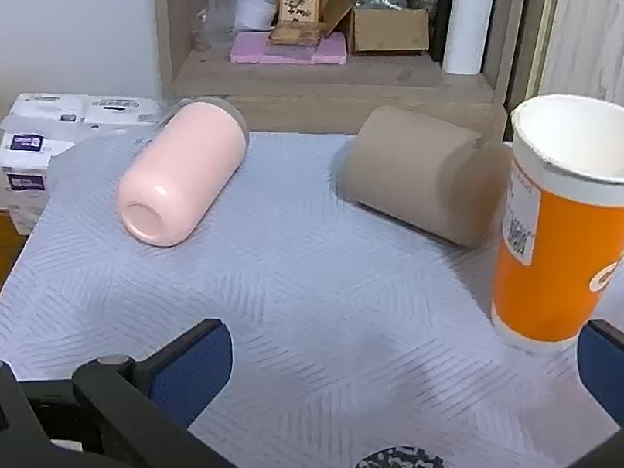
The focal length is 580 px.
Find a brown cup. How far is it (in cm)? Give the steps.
Pixel: (423, 175)
Opposite edges: (408, 222), (448, 122)
Span in pixels = sqrt((448 - 408)^2 + (222 - 122)^2) = 108 px
True span: about 7.2 cm
Distance = focal length * true span / span in pixels = 580 * 7.2 / 108 = 38.7 cm
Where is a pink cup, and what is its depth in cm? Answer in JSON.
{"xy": [181, 182], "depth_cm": 34.8}
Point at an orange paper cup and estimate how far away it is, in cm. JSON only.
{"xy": [570, 225], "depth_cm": 26.3}
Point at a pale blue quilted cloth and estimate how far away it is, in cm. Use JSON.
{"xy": [315, 302], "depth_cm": 34.6}
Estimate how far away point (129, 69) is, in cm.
105.8
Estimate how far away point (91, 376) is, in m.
0.09
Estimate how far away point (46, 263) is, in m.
0.34
